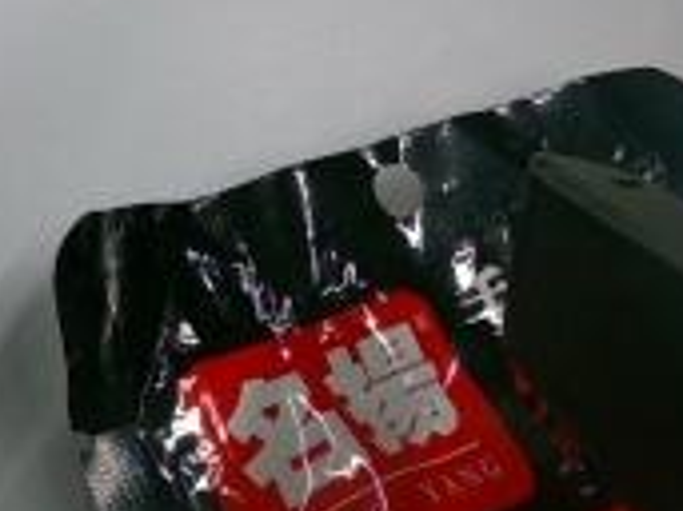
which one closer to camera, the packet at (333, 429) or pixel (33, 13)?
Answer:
packet at (333, 429)
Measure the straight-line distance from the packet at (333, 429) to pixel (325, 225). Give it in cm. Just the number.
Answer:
3.0
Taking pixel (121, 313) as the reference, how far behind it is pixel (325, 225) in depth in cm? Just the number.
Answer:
2.2
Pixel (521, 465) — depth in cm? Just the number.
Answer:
12.0
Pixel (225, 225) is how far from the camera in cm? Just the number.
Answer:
11.9
